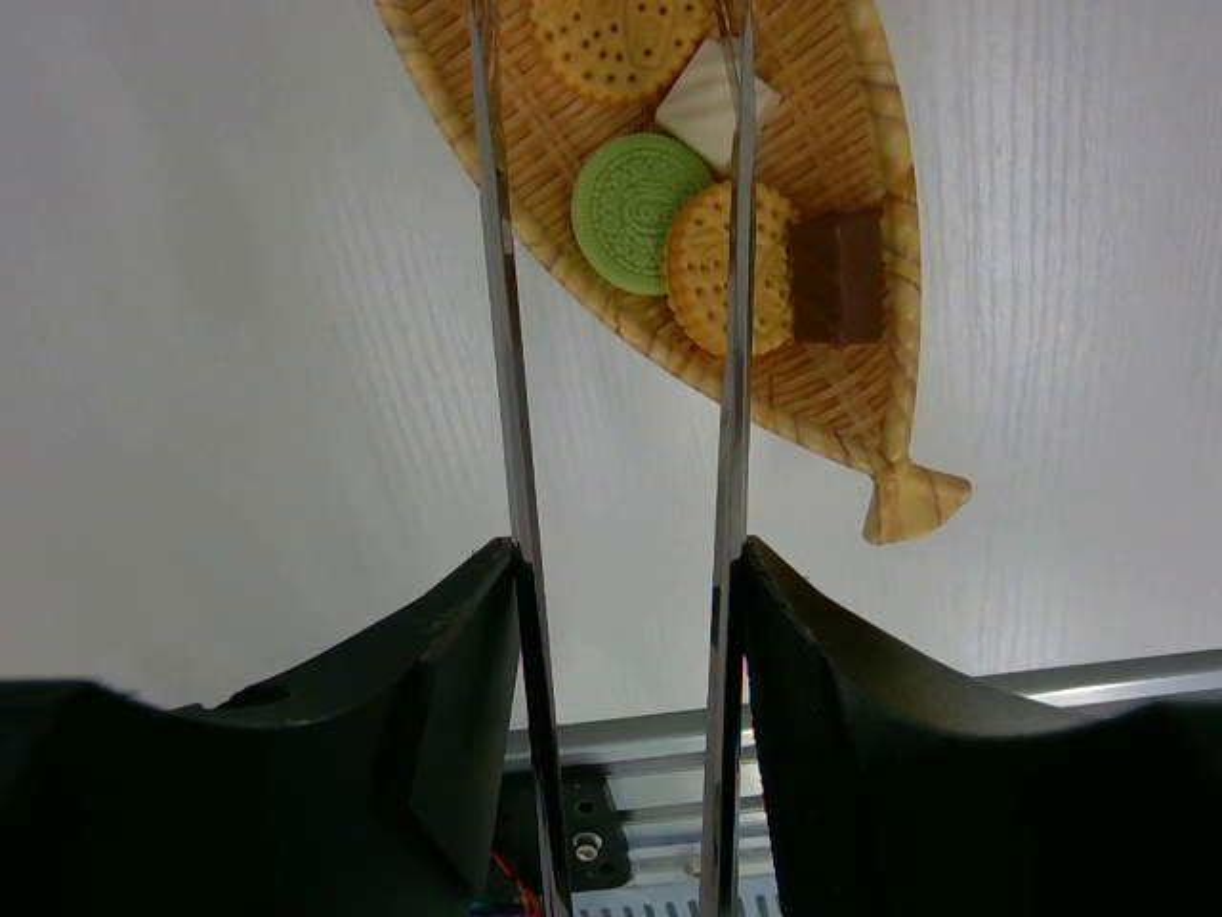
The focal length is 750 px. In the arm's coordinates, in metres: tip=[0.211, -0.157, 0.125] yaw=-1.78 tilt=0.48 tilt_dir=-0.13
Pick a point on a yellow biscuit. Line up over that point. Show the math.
Yellow biscuit: at (617, 52)
Where the gripper would land: (642, 385)
Gap right in the image ≈ -0.006 m
Gap up in the image ≈ 0.099 m
Image right, in the arm's axes = (cos(yaw), sin(yaw)) = (cos(-1.78), sin(-1.78)) = (-0.208, -0.978)
Image up, in the arm's axes = (-sin(yaw), cos(yaw)) = (0.978, -0.208)
Move = gap right × image right + gap up × image up = -0.006 × (-0.208, -0.978) + 0.099 × (0.978, -0.208) = (0.098, -0.015) m
Target = tip + move = (0.211, -0.157) + (0.098, -0.015) = (0.309, -0.172) m
Length of the move = √(0.098² + (-0.015)²) = 0.099 m
Already lined up (within 0.02 m)? 0.099 ≥ 0.02, so no
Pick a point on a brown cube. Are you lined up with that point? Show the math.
Brown cube: at (833, 249)
Where the gripper would land: (642, 385)
Gap right in the image ≈ 0.053 m
Gap up in the image ≈ 0.049 m
Image right, in the arm's axes = (cos(yaw), sin(yaw)) = (cos(-1.78), sin(-1.78)) = (-0.208, -0.978)
Image up, in the arm's axes = (-sin(yaw), cos(yaw)) = (0.978, -0.208)
Move = gap right × image right + gap up × image up = 0.053 × (-0.208, -0.978) + 0.049 × (0.978, -0.208) = (0.037, -0.062) m
Target = tip + move = (0.211, -0.157) + (0.037, -0.062) = (0.248, -0.219) m
Length of the move = √(0.037² + (-0.062)²) = 0.072 m
Lined up (within 0.02 m)? 0.072 ≥ 0.02, so no
